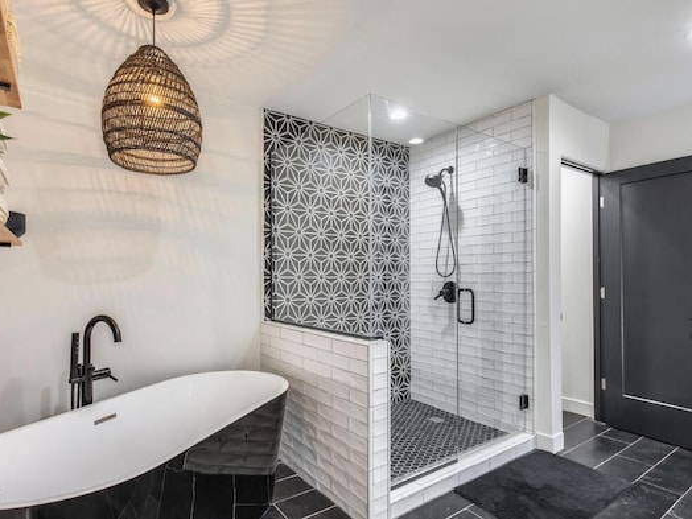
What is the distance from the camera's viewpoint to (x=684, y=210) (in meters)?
3.08

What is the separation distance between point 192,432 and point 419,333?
2006 mm

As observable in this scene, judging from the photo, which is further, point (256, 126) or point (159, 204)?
point (256, 126)

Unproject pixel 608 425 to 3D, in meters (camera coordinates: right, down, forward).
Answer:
(2.26, 1.43, 3.50)

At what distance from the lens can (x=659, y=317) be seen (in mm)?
3192

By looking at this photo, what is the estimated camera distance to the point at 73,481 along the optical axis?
1838mm

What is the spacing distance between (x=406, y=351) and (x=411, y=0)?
2683 mm

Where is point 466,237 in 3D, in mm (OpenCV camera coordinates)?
(993, -185, 3309)

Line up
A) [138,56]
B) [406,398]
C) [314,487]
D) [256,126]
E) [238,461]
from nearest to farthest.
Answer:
[138,56], [238,461], [314,487], [256,126], [406,398]

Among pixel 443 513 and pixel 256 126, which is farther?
pixel 256 126

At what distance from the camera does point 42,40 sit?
2065 mm

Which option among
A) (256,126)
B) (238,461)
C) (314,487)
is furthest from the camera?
(256,126)

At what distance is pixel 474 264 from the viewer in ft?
10.7

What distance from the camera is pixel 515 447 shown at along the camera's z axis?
2.85m

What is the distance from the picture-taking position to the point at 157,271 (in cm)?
253

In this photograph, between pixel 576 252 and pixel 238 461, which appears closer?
pixel 238 461

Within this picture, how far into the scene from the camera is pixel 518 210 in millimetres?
3163

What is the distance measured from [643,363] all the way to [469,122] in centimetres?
244

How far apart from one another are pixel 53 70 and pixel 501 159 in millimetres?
3068

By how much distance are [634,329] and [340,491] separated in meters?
2.75

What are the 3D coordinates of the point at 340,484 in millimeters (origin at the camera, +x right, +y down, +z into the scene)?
(-35, 1268, 2250)

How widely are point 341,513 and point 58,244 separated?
2160 millimetres

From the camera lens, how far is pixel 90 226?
228 centimetres
